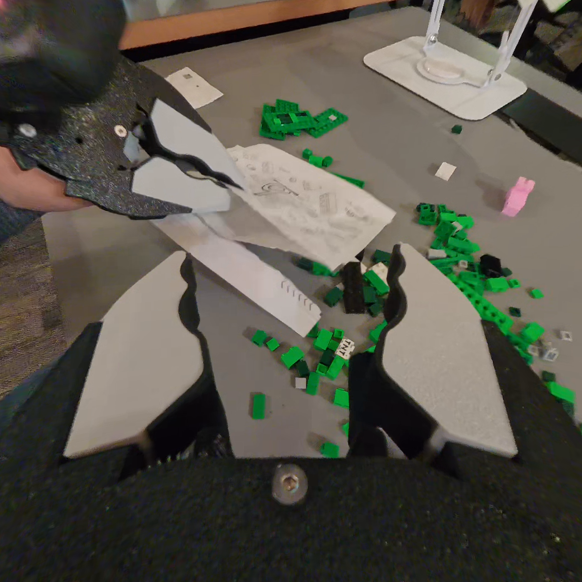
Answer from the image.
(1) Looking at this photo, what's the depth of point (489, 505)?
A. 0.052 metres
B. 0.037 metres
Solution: A
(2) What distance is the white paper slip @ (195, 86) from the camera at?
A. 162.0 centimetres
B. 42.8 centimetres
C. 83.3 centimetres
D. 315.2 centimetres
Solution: B
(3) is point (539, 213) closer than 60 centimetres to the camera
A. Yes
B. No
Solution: A
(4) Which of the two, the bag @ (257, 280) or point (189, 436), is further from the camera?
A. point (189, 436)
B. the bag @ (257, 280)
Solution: B
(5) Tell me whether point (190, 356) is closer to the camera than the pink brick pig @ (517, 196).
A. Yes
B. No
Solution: A
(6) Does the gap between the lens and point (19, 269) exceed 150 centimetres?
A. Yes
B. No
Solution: B
